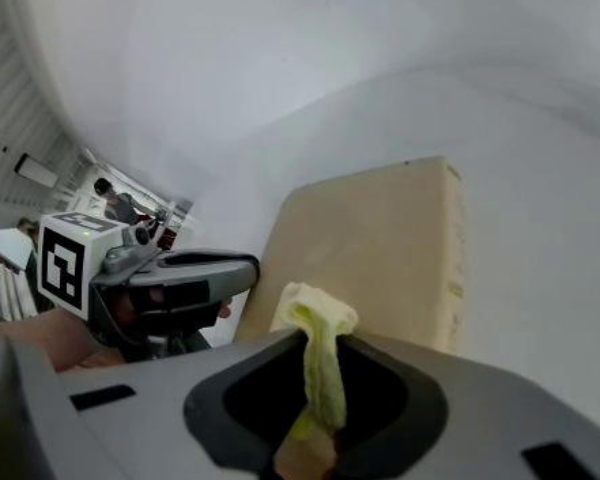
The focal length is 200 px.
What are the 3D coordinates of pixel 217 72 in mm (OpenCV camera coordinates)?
(-240, -450, 453)

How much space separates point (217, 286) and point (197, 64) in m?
0.63

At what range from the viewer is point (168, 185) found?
1.84 meters

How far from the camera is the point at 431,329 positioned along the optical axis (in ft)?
0.27

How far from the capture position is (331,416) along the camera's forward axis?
0.285 feet

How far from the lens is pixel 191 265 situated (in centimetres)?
17.1

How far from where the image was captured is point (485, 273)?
0.10 m

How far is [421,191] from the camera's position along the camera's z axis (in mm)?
114

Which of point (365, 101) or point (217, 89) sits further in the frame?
point (217, 89)

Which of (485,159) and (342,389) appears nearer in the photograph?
(342,389)

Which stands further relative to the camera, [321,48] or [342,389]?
[321,48]

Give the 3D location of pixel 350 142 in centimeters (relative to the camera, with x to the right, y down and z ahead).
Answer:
(6.9, -13.9, 26.6)

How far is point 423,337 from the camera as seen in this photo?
0.275 ft

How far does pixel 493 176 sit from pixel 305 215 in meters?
0.16

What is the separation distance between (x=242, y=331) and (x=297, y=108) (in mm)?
526

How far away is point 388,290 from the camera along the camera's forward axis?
0.347ft

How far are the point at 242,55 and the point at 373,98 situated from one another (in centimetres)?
34.5
